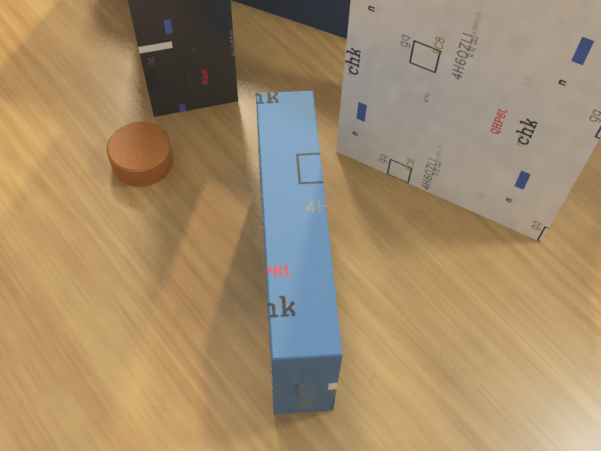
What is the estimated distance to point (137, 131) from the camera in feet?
1.751

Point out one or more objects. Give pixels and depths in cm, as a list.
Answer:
- box (297, 256): 40.6 cm

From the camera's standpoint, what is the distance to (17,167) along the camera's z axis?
54.0 cm

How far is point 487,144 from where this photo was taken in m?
0.467

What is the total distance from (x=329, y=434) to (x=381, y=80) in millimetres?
216

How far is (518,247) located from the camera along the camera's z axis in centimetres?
51.3

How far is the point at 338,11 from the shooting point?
593mm

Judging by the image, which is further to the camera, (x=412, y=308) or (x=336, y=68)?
(x=336, y=68)

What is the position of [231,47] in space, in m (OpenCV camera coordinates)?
(-0.048, -0.123, 0.527)

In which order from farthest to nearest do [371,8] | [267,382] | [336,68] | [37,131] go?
[336,68] > [37,131] > [267,382] > [371,8]

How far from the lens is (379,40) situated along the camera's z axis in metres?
0.445

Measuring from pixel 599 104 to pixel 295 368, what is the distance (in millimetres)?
211

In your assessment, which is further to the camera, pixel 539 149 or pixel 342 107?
pixel 342 107

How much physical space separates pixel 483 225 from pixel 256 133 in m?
0.176

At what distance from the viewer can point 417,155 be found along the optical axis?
510 millimetres

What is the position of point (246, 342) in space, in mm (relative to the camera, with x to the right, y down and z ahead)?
(-34, 73, 474)

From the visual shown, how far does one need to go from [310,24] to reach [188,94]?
128mm

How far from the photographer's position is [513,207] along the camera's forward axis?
501 millimetres
